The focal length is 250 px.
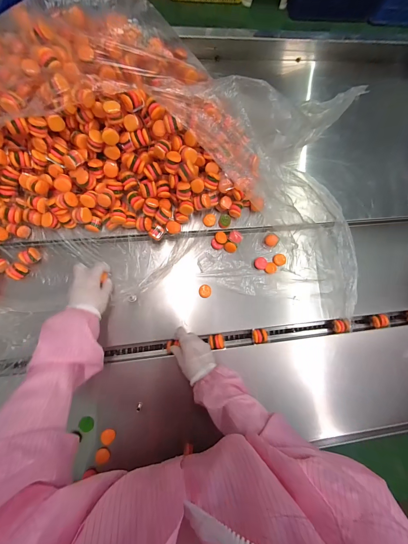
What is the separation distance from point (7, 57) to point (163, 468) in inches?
27.52

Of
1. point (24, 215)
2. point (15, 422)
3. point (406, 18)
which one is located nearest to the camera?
point (15, 422)

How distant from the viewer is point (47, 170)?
48.9 cm

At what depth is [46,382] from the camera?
0.347 m

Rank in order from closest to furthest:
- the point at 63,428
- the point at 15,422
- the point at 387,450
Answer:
the point at 15,422 → the point at 63,428 → the point at 387,450

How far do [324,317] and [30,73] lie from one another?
754 millimetres

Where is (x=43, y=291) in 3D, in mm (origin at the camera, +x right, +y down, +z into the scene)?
(-345, 42, 528)

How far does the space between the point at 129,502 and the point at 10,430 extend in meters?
0.176

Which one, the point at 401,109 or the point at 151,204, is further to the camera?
the point at 401,109

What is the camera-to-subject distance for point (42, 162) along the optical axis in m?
0.482

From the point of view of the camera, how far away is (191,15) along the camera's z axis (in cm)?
166.8

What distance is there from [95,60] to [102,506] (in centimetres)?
65.9

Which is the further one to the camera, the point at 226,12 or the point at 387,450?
the point at 226,12

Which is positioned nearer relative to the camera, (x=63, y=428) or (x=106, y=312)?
(x=63, y=428)

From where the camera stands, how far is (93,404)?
51.8cm

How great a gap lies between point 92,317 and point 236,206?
1.204 ft

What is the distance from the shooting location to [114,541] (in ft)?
0.707

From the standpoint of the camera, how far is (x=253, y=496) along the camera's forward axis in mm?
243

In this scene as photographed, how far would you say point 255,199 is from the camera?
21.01 inches

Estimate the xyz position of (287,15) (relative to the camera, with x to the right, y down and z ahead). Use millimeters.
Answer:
(561, -1728, 1654)

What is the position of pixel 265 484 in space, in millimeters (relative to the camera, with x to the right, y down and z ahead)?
(62, 215, 248)

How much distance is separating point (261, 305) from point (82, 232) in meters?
0.429

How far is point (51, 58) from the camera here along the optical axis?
1.370 ft
